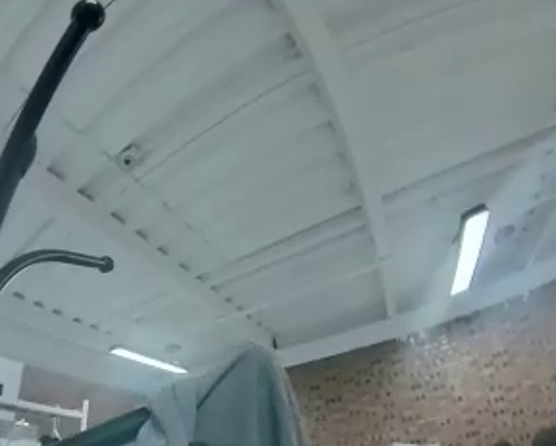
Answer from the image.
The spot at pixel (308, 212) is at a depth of 2.14 metres.
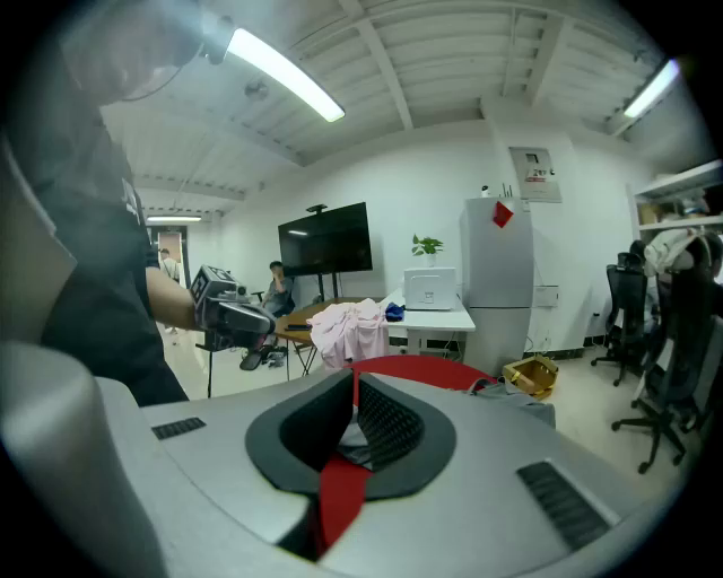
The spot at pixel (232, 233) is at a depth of 3.28 metres.
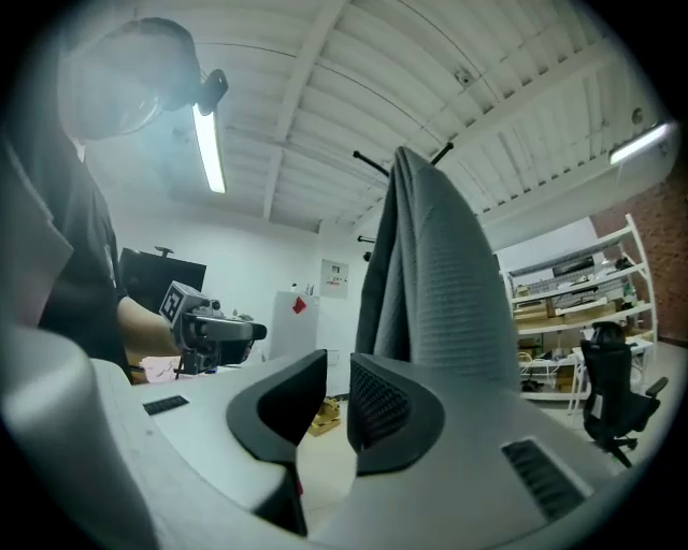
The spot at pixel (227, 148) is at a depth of 1.30 metres.
